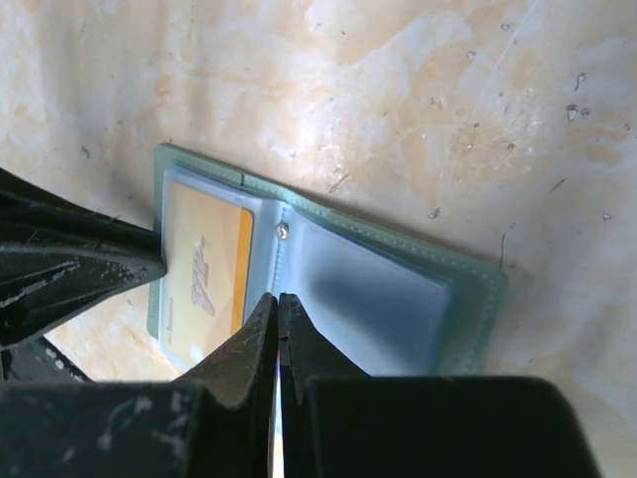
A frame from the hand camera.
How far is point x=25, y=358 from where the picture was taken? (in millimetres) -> ~365 mm
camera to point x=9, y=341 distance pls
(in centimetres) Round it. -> ~18 cm
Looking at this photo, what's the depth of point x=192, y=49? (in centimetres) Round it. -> ~17 cm
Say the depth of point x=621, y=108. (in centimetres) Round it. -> ~10 cm
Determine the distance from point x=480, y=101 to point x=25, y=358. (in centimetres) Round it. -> ~42 cm
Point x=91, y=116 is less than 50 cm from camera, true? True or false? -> true
